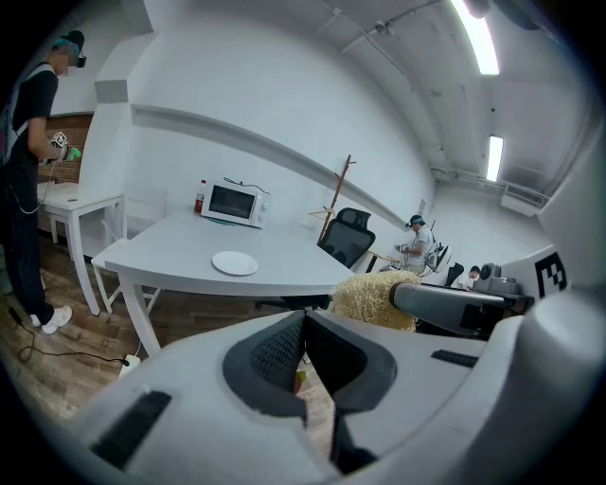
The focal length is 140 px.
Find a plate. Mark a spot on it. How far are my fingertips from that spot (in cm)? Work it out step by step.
Where the fingertips would meet: at (313, 307), depth: about 11.0 cm
Plate: at (234, 262), depth: about 44.2 cm
Forward = object depth - fingertip depth = 44.2 - 11.0 = 33.2 cm
Right of the fingertips: about -23.5 cm
Down from the fingertips: about 1.4 cm
Total distance = sqrt(forward^2 + right^2 + down^2) = sqrt(33.2^2 + (-23.5)^2 + 1.4^2) = 40.7 cm
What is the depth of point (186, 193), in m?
0.98
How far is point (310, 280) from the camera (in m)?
0.52
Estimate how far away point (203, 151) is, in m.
0.93
